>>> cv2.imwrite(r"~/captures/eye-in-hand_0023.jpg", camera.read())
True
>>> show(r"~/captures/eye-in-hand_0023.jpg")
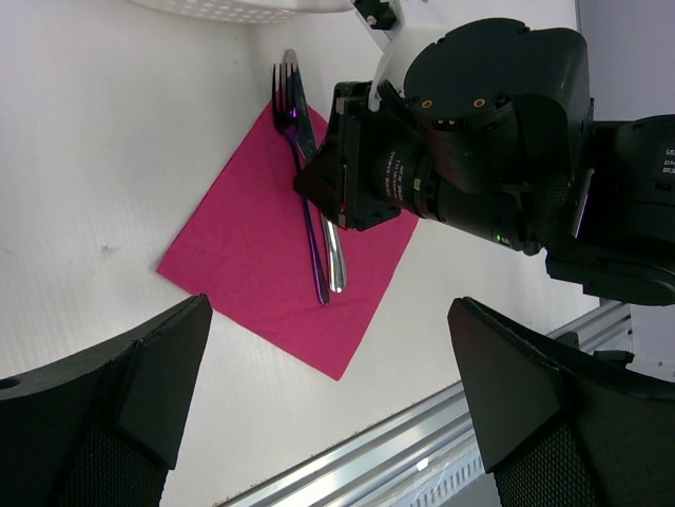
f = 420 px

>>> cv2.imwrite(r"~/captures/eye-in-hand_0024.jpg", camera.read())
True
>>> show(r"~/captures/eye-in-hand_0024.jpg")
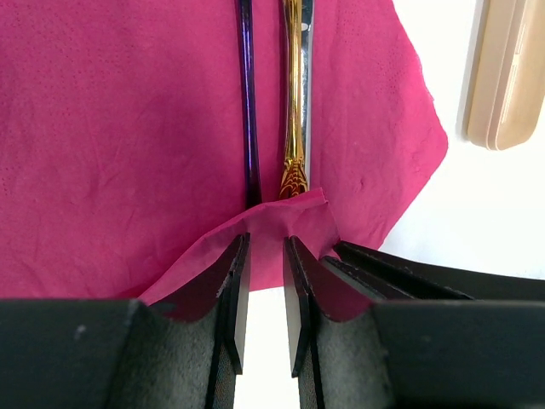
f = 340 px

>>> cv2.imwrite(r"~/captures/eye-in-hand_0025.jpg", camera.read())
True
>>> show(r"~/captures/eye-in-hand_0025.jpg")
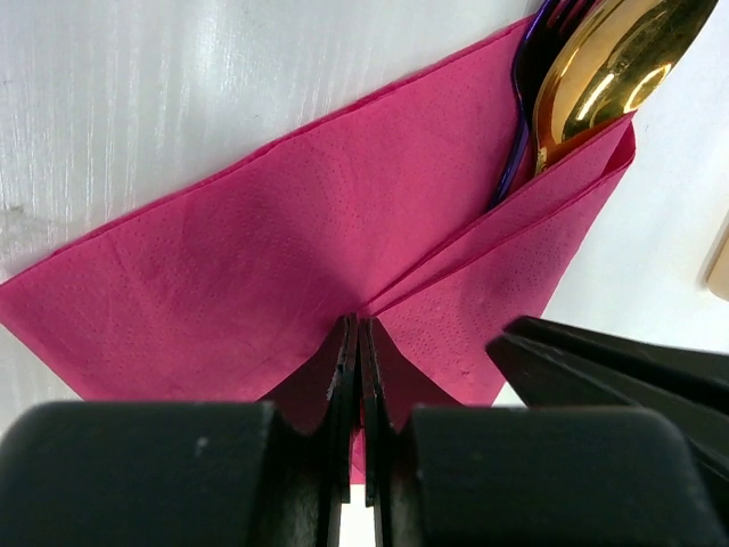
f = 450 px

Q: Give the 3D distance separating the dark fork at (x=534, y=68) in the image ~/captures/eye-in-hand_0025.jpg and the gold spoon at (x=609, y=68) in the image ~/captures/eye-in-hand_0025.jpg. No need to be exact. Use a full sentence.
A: The direct distance between the dark fork at (x=534, y=68) in the image ~/captures/eye-in-hand_0025.jpg and the gold spoon at (x=609, y=68) in the image ~/captures/eye-in-hand_0025.jpg works out to 2 centimeters.
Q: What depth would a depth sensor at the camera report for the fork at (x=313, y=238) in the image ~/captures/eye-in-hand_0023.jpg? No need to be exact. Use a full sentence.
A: The distance from the camera to the fork at (x=313, y=238) in the image ~/captures/eye-in-hand_0023.jpg is 38 centimeters.
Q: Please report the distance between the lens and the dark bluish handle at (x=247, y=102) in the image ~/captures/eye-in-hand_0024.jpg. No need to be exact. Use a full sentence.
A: The scene depth at the dark bluish handle at (x=247, y=102) in the image ~/captures/eye-in-hand_0024.jpg is 14 centimeters.
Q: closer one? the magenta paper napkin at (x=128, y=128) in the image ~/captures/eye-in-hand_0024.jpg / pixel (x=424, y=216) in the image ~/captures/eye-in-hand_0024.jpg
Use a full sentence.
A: In the depth comparison of the magenta paper napkin at (x=128, y=128) in the image ~/captures/eye-in-hand_0024.jpg and pixel (x=424, y=216) in the image ~/captures/eye-in-hand_0024.jpg, the closer one is the magenta paper napkin at (x=128, y=128) in the image ~/captures/eye-in-hand_0024.jpg.
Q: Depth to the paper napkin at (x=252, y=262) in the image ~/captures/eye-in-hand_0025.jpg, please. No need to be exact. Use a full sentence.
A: Measured from the camera, the paper napkin at (x=252, y=262) in the image ~/captures/eye-in-hand_0025.jpg is 13 centimeters away.
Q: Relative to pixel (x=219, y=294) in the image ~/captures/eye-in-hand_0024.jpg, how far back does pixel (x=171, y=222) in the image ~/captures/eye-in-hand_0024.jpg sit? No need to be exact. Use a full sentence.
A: Depth-wise, pixel (x=171, y=222) in the image ~/captures/eye-in-hand_0024.jpg exceeds pixel (x=219, y=294) in the image ~/captures/eye-in-hand_0024.jpg by 6 centimeters.
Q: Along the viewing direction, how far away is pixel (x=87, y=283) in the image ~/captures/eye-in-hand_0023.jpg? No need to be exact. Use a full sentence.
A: The distance between the lens and pixel (x=87, y=283) in the image ~/captures/eye-in-hand_0023.jpg is 28 centimeters.
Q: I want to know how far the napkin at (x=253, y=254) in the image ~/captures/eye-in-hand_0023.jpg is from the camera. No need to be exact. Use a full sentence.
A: Measured from the camera, the napkin at (x=253, y=254) in the image ~/captures/eye-in-hand_0023.jpg is 35 centimeters away.
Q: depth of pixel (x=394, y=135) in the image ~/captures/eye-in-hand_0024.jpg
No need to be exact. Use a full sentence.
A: In camera coordinates, pixel (x=394, y=135) in the image ~/captures/eye-in-hand_0024.jpg has a depth of 19 centimeters.
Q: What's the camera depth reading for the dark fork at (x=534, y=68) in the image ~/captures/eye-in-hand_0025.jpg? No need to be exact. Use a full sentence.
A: Relative to the camera, the dark fork at (x=534, y=68) in the image ~/captures/eye-in-hand_0025.jpg sits at a depth of 13 centimeters.
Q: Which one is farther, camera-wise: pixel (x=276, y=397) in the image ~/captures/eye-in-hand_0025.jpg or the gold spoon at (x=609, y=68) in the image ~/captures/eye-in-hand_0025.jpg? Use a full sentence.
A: Of pixel (x=276, y=397) in the image ~/captures/eye-in-hand_0025.jpg and the gold spoon at (x=609, y=68) in the image ~/captures/eye-in-hand_0025.jpg, the one farther from the camera is the gold spoon at (x=609, y=68) in the image ~/captures/eye-in-hand_0025.jpg.
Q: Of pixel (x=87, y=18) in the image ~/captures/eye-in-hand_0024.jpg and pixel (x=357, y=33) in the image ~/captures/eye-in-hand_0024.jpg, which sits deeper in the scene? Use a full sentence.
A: Comparing how far pixel (x=87, y=18) in the image ~/captures/eye-in-hand_0024.jpg and pixel (x=357, y=33) in the image ~/captures/eye-in-hand_0024.jpg are from the camera, the farther is pixel (x=357, y=33) in the image ~/captures/eye-in-hand_0024.jpg.
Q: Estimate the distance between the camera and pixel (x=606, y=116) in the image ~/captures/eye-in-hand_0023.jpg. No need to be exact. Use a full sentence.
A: From where the picture was taken, pixel (x=606, y=116) in the image ~/captures/eye-in-hand_0023.jpg is about 74 centimeters away.
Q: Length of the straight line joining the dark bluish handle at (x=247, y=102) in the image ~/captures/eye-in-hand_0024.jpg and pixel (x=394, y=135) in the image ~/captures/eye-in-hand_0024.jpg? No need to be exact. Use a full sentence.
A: The 3D distance between the dark bluish handle at (x=247, y=102) in the image ~/captures/eye-in-hand_0024.jpg and pixel (x=394, y=135) in the image ~/captures/eye-in-hand_0024.jpg comes to 9 centimeters.
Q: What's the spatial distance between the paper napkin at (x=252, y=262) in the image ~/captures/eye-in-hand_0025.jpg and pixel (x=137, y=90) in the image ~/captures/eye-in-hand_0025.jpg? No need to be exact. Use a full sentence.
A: distance from the paper napkin at (x=252, y=262) in the image ~/captures/eye-in-hand_0025.jpg to pixel (x=137, y=90) in the image ~/captures/eye-in-hand_0025.jpg is roughly 5 centimeters
